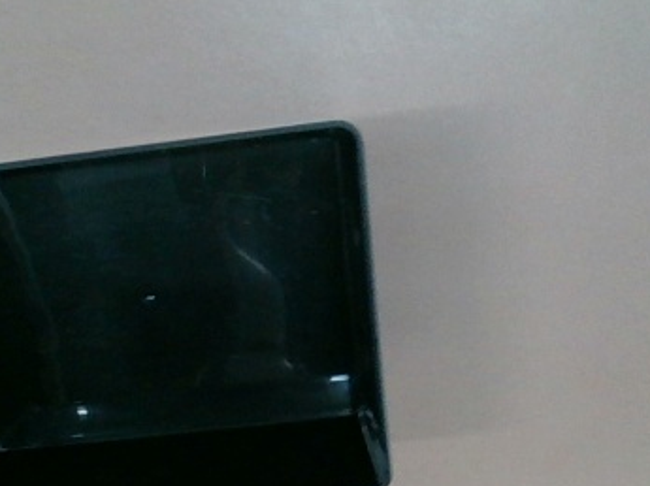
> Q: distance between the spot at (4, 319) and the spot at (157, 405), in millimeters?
132 mm.
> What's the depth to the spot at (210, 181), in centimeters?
51.8 cm.
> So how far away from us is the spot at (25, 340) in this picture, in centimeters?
53.9 cm.
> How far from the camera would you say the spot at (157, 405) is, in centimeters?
55.4 cm.
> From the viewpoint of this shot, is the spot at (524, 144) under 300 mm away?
No.
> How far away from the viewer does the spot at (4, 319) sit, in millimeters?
535 mm.
